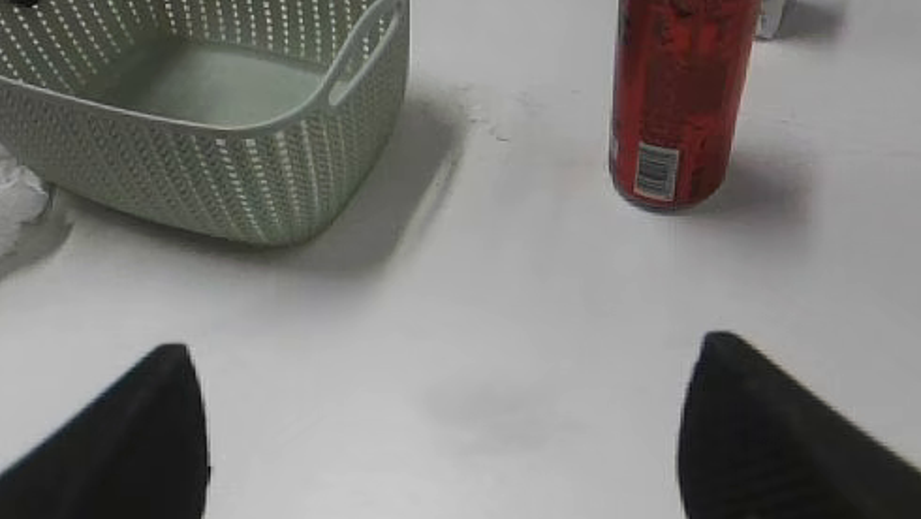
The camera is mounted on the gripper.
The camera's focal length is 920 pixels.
gripper lateral delta to the basket at (198,68): left by 132 mm
lateral correction for the cola at (688,42): right
remaining end effector advance to the cola at (688,42): 249 mm
TCP to the basket at (198,68) along tool axis: 414 mm
